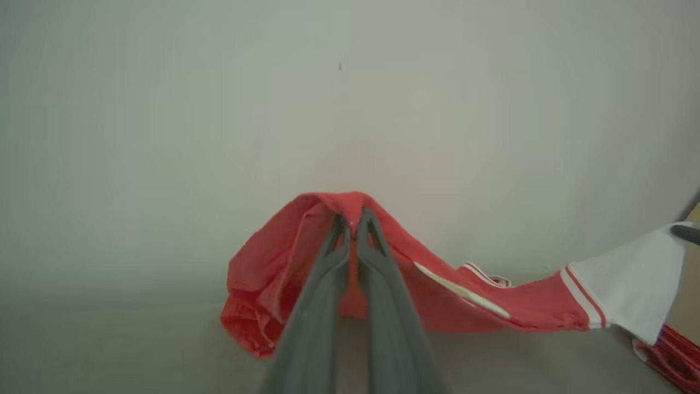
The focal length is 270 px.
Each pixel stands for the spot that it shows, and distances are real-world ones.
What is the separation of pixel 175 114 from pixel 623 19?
635mm

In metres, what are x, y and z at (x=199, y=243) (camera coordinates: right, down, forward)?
(-0.183, 0.067, 0.325)

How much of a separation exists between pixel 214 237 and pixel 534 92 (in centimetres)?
48.7

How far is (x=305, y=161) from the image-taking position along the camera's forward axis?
32.4 centimetres

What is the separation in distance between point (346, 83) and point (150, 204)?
25.8 centimetres

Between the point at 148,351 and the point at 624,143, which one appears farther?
the point at 624,143

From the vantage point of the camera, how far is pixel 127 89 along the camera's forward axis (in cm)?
24.7

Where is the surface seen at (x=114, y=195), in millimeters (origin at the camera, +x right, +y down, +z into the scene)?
(-250, 6, 277)

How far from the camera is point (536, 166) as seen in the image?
1.455 ft

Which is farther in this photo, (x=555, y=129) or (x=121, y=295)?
(x=555, y=129)

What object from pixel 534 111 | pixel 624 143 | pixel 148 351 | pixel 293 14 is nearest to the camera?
pixel 148 351

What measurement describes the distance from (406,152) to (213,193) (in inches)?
9.67

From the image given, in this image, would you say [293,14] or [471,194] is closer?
[293,14]

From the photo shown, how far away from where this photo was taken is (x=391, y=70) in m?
0.312

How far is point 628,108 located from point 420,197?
1.427 ft

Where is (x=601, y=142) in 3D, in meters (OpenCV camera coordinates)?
(0.466, -0.086, 0.469)

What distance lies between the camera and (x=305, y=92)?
0.294 m

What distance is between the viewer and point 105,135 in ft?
0.837

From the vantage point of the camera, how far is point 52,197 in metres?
0.261

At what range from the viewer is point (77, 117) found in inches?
9.57

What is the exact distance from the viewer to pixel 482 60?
0.339 m

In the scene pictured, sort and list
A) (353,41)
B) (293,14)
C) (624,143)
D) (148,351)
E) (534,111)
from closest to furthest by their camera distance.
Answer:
1. (148,351)
2. (293,14)
3. (353,41)
4. (534,111)
5. (624,143)

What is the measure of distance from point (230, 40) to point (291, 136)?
0.111 metres
